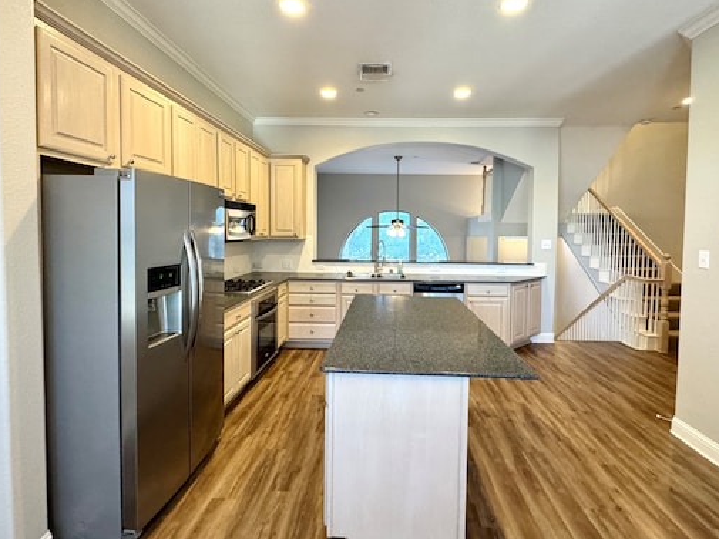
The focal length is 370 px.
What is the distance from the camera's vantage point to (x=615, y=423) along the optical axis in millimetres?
2975

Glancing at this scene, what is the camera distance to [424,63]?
3046 millimetres

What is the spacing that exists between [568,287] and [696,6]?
4.96 m

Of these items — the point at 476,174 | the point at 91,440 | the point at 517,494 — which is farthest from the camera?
the point at 476,174

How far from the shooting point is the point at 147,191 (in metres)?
1.74

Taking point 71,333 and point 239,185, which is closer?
point 71,333

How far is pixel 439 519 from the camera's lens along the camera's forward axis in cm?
168

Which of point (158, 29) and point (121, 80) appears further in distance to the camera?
point (158, 29)

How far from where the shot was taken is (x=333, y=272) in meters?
5.10

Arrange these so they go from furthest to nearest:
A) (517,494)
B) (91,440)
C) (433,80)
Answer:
1. (433,80)
2. (517,494)
3. (91,440)

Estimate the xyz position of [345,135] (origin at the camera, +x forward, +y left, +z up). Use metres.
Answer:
(4.77, 0.18, 1.76)

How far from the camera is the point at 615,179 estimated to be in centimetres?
655

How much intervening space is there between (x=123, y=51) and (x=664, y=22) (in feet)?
11.9

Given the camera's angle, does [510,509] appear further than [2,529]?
Yes

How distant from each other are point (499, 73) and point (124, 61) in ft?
9.51

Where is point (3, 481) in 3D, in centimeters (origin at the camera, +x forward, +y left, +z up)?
(156, 139, -82)

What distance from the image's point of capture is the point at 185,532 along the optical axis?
193cm

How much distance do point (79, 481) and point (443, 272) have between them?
416cm

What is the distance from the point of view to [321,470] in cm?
240

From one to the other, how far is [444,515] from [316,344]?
10.5ft

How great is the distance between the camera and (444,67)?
3127mm

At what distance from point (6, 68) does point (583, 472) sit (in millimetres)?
3523

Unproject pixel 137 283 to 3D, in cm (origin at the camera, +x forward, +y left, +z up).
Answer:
(172, 100, -6)
